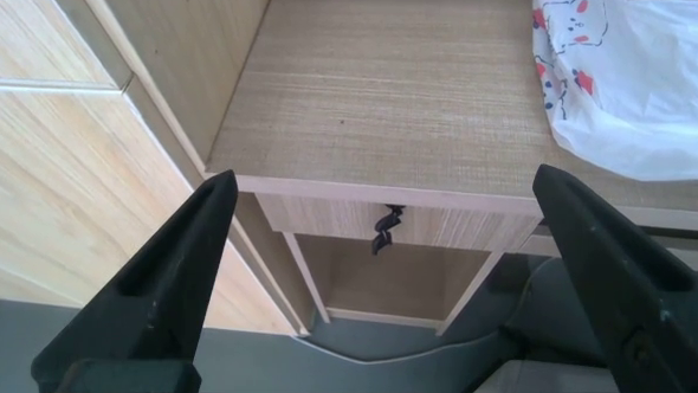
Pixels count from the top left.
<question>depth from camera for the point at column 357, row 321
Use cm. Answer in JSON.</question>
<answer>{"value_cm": 94.8}</answer>
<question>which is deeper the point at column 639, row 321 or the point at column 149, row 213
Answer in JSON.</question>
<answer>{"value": "point at column 149, row 213"}</answer>
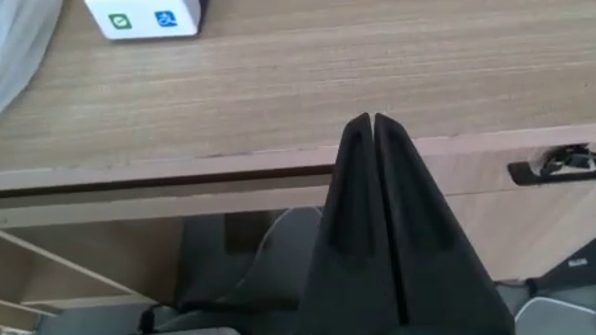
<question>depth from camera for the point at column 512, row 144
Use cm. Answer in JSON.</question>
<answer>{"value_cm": 35.3}</answer>
